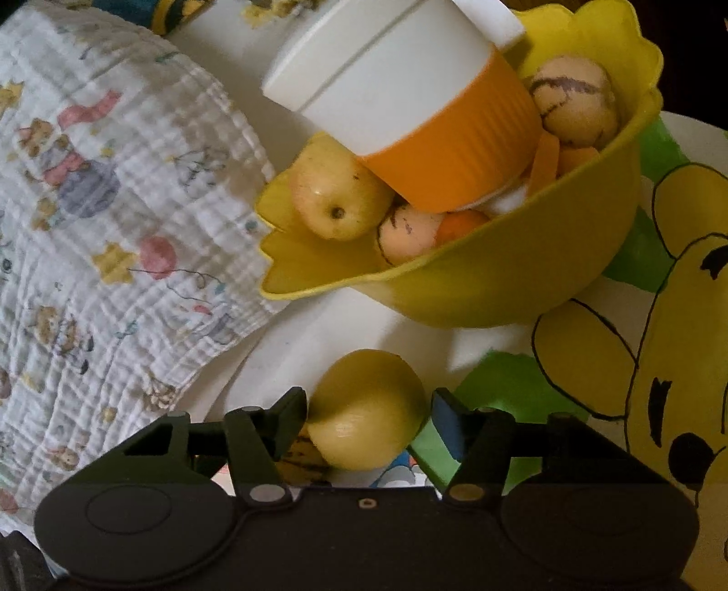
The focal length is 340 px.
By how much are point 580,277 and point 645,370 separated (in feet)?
0.170

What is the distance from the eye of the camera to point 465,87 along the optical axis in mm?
91

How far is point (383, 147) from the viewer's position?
11.4 cm

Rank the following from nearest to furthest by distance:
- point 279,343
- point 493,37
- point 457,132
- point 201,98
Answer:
1. point 457,132
2. point 493,37
3. point 201,98
4. point 279,343

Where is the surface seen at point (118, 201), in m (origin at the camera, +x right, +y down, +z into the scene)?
(-0.145, -0.065, 0.150)

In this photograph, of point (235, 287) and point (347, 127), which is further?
point (235, 287)

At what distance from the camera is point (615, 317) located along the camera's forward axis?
0.410ft

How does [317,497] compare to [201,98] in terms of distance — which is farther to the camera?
[201,98]

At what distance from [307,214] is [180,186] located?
0.269ft

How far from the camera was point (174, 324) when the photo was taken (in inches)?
7.84

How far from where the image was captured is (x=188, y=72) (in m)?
0.142

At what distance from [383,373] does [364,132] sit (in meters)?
0.099

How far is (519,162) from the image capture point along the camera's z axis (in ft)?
0.364

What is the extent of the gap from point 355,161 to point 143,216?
0.127 meters

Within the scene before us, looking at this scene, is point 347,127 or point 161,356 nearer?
point 347,127

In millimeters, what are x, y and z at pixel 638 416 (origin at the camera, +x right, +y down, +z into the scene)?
(109, 42, 100)

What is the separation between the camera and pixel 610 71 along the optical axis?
8.9cm

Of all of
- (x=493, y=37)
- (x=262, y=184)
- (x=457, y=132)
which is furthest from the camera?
(x=262, y=184)

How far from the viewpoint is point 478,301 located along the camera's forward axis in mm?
115

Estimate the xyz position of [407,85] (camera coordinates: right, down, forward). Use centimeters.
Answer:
(1.2, -7.2, 9.0)

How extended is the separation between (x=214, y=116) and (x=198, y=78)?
0.096ft

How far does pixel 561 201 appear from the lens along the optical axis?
66 mm

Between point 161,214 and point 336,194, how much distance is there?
0.352 feet
